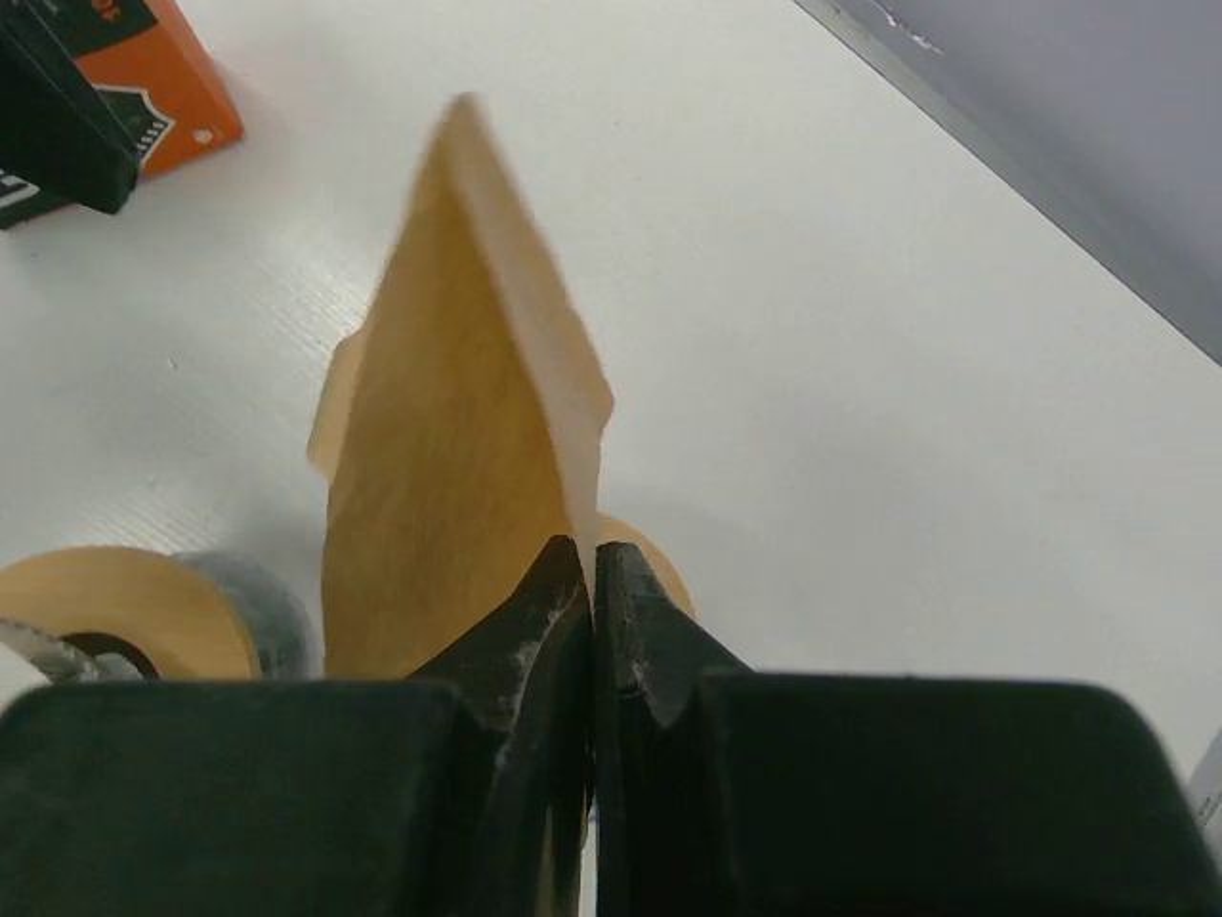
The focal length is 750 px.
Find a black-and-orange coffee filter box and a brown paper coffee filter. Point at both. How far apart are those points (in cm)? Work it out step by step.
Black-and-orange coffee filter box: pixel (138, 52), depth: about 31.7 cm
Brown paper coffee filter: pixel (146, 600), depth: about 28.0 cm
Difference across the image: about 22.9 cm
Depth difference = 31.7 - 28.0 = 3.7 cm
Distance = sqrt(difference across the image^2 + depth difference^2) = sqrt(22.9^2 + 3.7^2) = 23.2 cm
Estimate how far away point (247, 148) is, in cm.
40.1
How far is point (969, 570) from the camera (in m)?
0.43
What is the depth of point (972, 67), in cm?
44.7
